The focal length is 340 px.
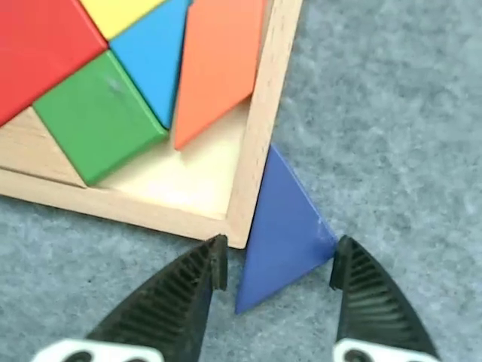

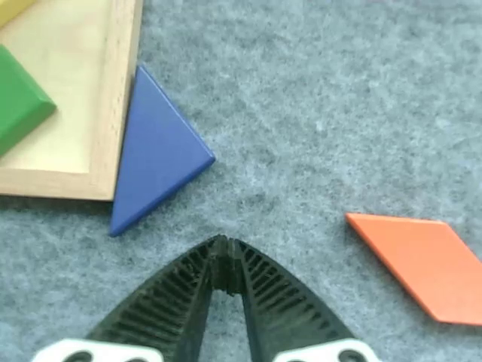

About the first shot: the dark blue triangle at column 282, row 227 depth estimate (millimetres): 123
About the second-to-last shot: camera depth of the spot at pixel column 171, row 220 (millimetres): 126
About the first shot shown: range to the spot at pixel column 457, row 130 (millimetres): 125
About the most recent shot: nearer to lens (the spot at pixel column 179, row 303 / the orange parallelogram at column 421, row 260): spot at pixel column 179, row 303
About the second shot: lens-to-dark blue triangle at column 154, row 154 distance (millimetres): 126
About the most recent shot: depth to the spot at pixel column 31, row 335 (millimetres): 125
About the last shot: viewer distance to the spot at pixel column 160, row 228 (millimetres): 131
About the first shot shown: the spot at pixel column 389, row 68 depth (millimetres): 124
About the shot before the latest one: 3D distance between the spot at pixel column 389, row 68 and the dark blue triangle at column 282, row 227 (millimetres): 70
